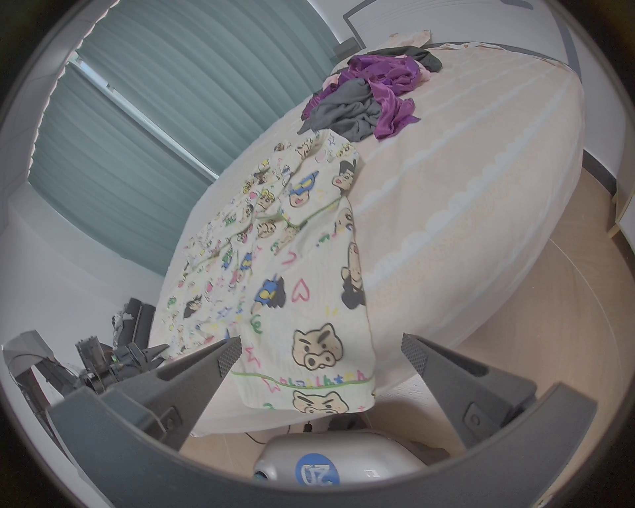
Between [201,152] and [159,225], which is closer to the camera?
[201,152]

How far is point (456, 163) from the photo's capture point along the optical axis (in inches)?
5.36

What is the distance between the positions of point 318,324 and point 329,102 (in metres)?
0.357

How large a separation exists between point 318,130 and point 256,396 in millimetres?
420

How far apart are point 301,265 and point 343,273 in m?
0.046

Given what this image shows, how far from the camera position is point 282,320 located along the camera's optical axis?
0.159 m

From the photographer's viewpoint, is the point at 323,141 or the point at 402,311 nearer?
the point at 402,311

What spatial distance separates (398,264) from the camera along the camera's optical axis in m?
0.131

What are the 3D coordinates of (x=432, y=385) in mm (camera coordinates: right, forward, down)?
(54, 57, 61)

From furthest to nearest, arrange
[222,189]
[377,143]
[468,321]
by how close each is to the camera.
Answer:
1. [222,189]
2. [377,143]
3. [468,321]

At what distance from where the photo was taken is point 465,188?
121 millimetres

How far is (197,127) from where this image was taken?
107.7cm

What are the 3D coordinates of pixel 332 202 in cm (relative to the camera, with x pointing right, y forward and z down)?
(1.9, 19.5, -6.1)

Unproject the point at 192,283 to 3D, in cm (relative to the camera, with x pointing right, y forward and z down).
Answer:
(-30.0, 35.5, 7.1)

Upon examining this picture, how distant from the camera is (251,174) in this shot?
424 mm

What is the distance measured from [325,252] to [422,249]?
0.281 feet

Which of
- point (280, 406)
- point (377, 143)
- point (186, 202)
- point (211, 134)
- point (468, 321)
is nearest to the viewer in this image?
point (468, 321)

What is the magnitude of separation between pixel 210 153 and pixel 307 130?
1376mm

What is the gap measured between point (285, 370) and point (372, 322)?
9.1 centimetres

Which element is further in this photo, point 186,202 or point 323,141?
point 186,202

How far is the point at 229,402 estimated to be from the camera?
16.5 cm

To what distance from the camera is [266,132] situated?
0.969 m

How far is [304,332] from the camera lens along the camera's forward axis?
14.3 cm
